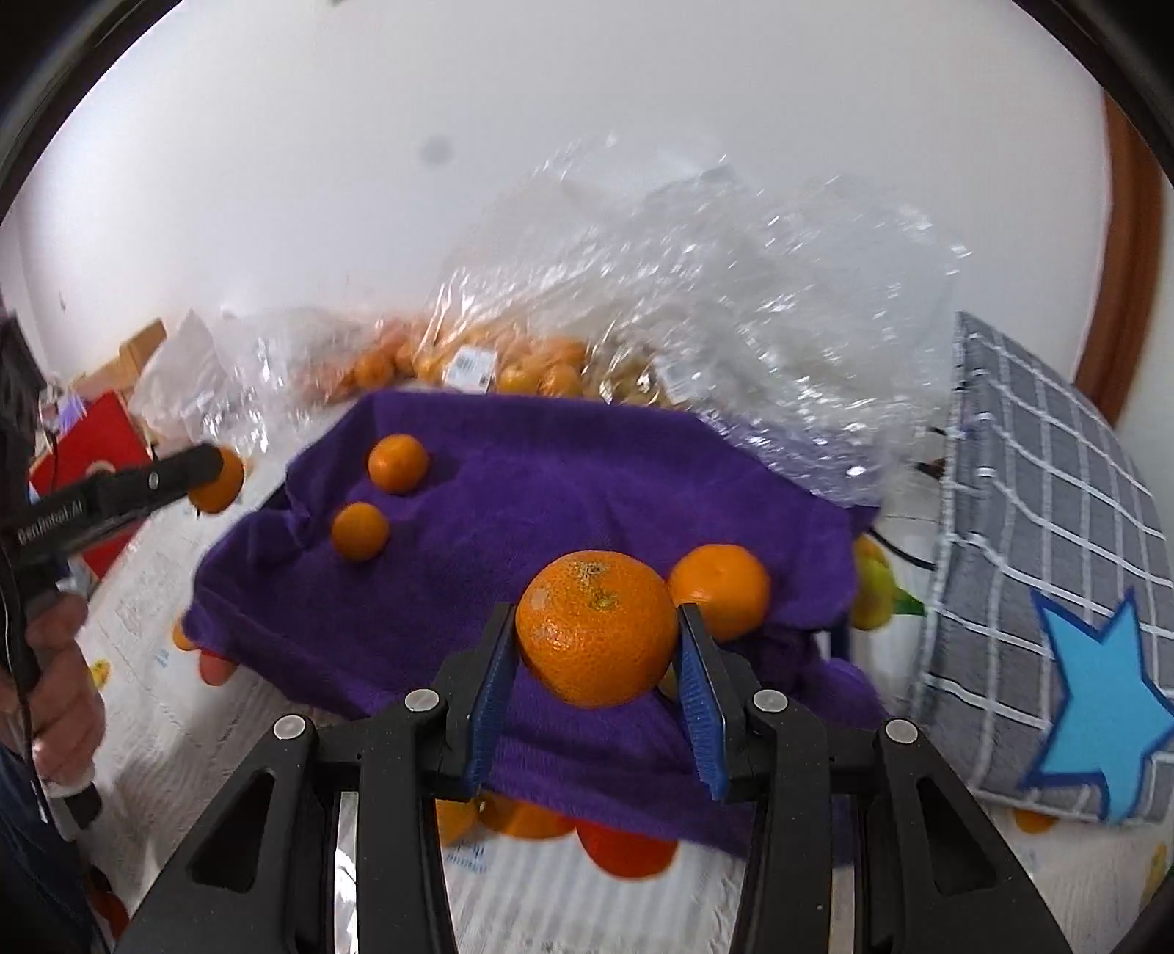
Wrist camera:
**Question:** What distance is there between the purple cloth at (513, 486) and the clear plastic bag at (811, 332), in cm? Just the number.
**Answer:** 20.7

